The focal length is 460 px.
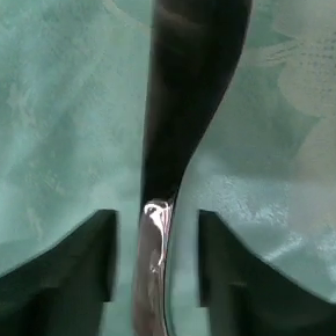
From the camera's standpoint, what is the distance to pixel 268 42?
14.0 cm

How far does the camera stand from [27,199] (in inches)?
6.84

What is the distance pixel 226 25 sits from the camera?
0.115 metres

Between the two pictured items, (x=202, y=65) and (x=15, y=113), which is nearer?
(x=202, y=65)

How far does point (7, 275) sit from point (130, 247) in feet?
0.297

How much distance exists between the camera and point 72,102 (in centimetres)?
15.4

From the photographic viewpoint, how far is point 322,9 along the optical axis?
134 mm

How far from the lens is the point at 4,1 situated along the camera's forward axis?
13.9 centimetres

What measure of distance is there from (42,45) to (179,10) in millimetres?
54

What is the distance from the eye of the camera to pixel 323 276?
17.9cm

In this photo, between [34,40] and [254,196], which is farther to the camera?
[254,196]

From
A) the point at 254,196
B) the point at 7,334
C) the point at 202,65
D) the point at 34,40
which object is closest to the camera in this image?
the point at 7,334

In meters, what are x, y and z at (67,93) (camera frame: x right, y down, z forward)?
(-0.033, -0.025, 0.152)

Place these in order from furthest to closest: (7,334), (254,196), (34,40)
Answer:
1. (254,196)
2. (34,40)
3. (7,334)

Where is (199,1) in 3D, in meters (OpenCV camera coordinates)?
(0.008, -0.041, 0.111)

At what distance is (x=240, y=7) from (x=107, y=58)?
0.049m

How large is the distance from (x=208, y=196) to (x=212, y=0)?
76mm

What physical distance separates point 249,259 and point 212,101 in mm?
49

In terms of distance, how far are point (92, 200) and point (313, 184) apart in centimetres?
8.1

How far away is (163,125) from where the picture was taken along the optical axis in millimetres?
132

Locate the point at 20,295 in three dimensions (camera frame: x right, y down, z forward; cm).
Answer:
(-2.6, 2.2, 8.0)

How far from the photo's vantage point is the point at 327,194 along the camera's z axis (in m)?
0.163
